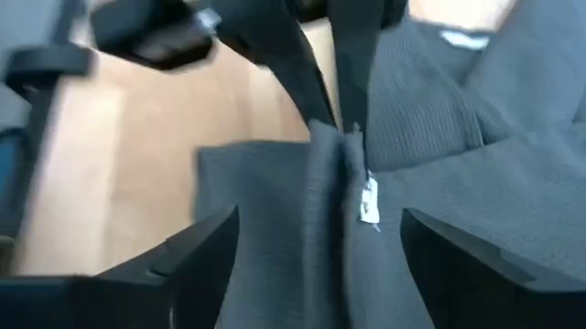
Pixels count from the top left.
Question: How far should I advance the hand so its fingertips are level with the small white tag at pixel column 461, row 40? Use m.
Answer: about 0.201 m

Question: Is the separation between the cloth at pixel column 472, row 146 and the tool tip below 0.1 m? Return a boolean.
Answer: false

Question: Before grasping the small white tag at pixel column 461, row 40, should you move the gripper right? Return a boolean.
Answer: true

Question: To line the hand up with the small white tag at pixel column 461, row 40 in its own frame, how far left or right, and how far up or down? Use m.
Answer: right: 0.143 m; up: 0.069 m

